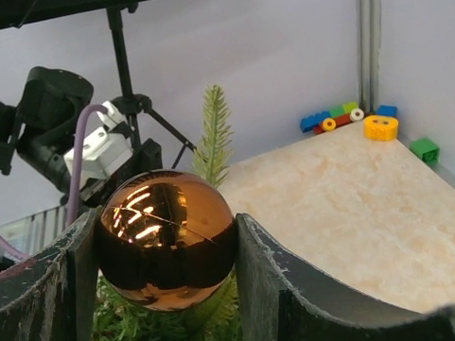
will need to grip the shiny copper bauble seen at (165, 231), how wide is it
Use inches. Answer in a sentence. A grasp on the shiny copper bauble seen at (165, 231) requires a jaw opening of about 1.7 in.
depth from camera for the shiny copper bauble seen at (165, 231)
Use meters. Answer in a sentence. In this image, the depth of the shiny copper bauble seen at (165, 231) is roughly 0.119 m.
